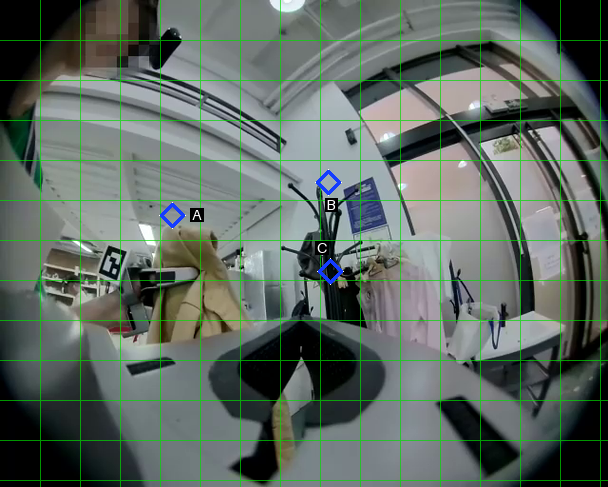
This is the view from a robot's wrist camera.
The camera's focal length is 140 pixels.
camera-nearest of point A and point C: point C
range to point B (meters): 1.46
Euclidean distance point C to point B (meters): 1.24
